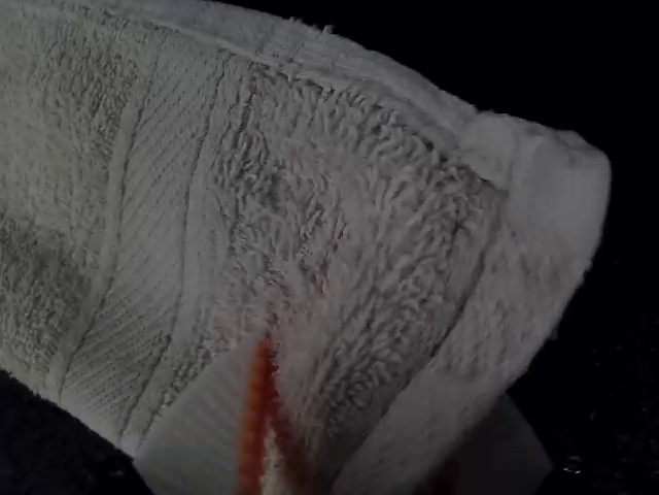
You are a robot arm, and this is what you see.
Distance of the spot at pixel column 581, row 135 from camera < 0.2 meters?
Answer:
Yes.
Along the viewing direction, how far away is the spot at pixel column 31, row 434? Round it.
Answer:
That's 0.15 meters.
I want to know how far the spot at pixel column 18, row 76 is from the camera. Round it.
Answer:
It's 0.14 meters away.
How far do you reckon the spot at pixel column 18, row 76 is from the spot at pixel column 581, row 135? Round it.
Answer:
About 0.15 meters.
